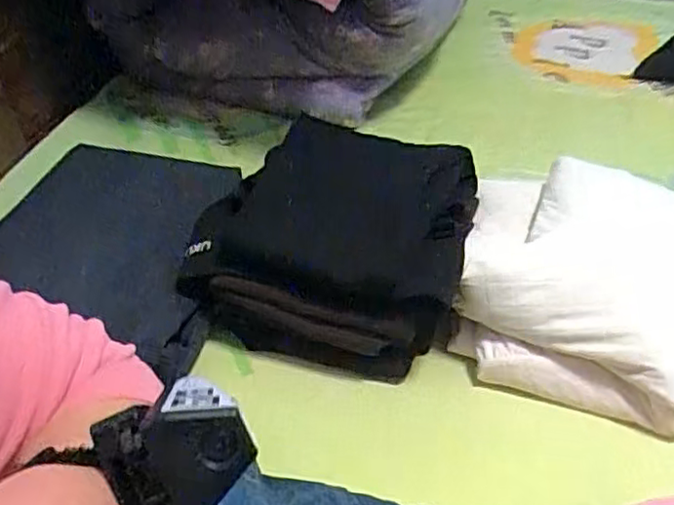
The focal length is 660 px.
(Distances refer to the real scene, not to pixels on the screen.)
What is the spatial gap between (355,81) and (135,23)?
0.340 m

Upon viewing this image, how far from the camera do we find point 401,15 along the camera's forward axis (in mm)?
851

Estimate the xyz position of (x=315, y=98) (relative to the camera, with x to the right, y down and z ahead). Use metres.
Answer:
(-0.031, -0.225, 0.962)

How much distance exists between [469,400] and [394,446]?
87mm

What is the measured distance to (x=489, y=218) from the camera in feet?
2.423

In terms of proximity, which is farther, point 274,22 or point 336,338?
point 274,22

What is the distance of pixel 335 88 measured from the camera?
92.9 centimetres

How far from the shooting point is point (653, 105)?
1018 millimetres

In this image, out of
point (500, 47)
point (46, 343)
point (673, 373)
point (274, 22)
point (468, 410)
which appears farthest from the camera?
point (500, 47)

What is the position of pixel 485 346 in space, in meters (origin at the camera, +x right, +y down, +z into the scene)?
(0.146, 0.093, 0.649)

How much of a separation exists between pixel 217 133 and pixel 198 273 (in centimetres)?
32.1

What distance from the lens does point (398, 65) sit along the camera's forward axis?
3.078 feet

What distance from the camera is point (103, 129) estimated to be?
995 mm

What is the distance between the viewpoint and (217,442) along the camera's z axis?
7.97 inches

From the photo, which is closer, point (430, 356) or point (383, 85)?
point (430, 356)

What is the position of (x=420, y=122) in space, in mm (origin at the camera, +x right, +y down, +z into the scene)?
(124, -192, 968)

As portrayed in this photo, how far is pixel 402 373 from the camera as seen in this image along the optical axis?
67.9 cm

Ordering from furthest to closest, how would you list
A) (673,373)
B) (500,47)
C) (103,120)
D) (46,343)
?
(500,47)
(103,120)
(673,373)
(46,343)

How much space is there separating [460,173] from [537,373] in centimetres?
23.4

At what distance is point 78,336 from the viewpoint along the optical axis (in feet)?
1.047

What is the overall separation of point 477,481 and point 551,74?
714mm

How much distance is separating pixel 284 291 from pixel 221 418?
0.446 m
